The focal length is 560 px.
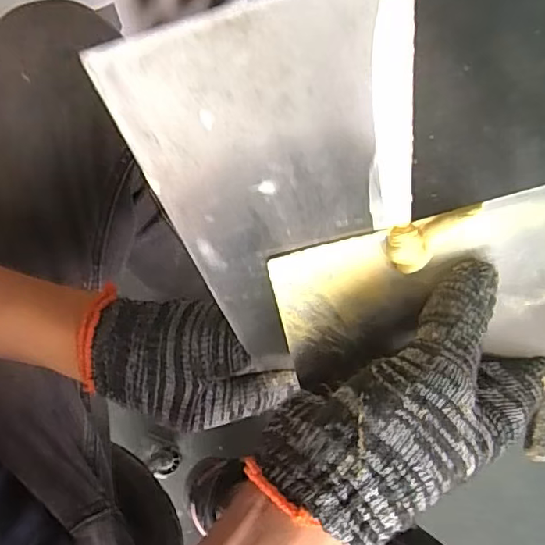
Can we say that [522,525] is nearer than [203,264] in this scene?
No

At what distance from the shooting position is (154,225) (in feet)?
1.694

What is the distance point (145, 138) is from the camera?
0.175m

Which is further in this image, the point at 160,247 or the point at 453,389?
the point at 160,247

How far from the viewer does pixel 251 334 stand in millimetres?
275

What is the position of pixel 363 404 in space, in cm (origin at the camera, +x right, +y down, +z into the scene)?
(3.3, 4.8, 19.7)

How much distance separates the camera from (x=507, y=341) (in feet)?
0.800

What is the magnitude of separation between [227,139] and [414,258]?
9.3 cm

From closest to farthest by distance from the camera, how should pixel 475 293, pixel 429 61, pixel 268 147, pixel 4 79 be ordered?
pixel 268 147 < pixel 475 293 < pixel 4 79 < pixel 429 61

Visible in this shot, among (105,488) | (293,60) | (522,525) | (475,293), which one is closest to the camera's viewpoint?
(293,60)

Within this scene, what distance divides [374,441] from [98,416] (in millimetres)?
323

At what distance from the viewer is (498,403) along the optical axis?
0.220 metres

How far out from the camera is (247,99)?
6.73 inches

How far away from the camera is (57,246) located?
0.428m

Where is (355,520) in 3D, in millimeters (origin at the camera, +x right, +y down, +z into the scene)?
(29, 87, 190)

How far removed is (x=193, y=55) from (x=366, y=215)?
0.095 meters

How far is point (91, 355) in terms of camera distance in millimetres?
309

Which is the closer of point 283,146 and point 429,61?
point 283,146

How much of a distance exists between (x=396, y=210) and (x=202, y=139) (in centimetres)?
8.5

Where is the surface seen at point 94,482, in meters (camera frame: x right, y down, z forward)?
(-0.142, 0.167, 0.436)

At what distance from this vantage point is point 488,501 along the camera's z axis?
714 mm

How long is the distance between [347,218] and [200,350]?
11.6cm

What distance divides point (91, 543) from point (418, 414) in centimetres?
29.0
